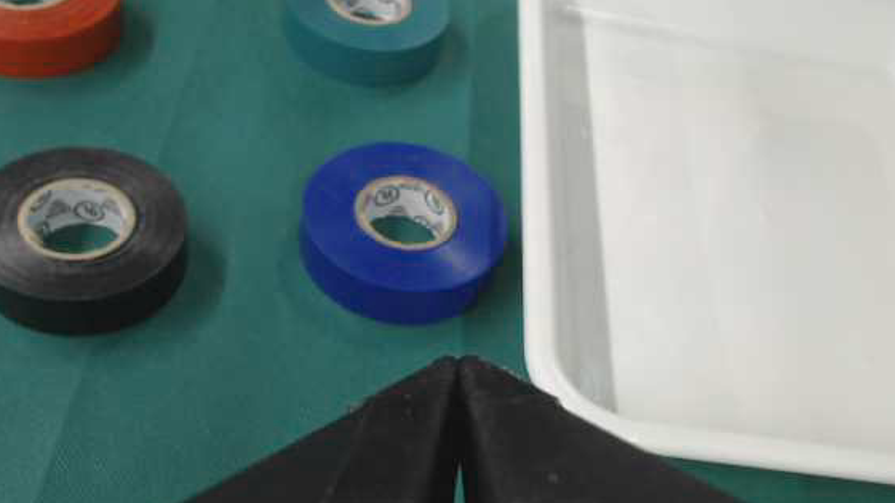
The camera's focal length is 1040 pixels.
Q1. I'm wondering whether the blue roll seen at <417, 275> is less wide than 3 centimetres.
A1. no

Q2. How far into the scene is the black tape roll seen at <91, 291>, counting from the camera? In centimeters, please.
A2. Somewhere near 32.4 centimetres.

